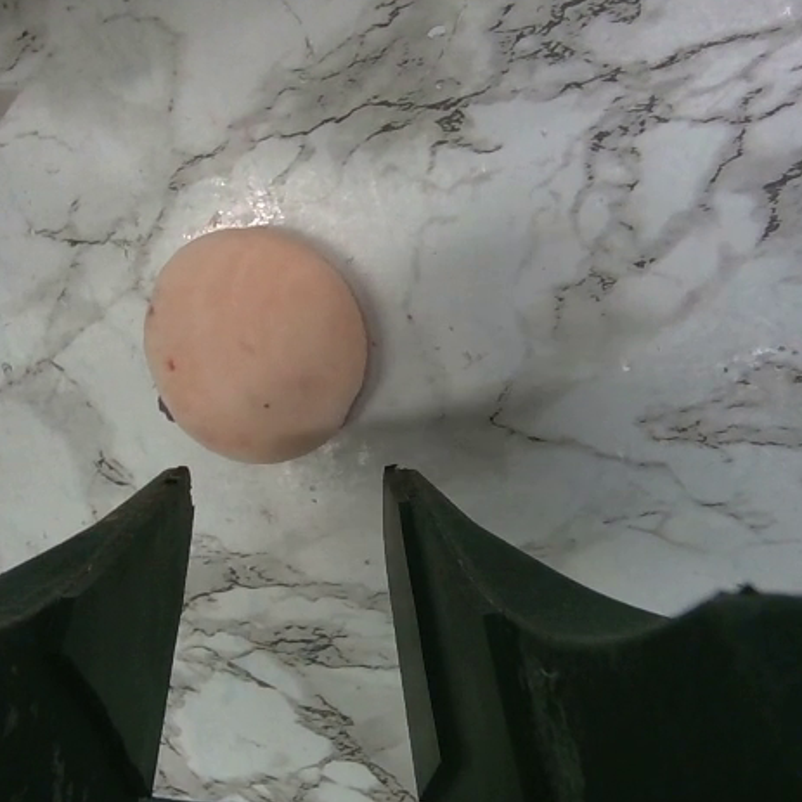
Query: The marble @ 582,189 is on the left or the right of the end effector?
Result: right
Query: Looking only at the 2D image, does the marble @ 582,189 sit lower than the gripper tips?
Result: no
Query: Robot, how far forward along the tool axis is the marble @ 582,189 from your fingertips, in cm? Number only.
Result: 4.0
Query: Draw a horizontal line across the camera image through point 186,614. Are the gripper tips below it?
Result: no
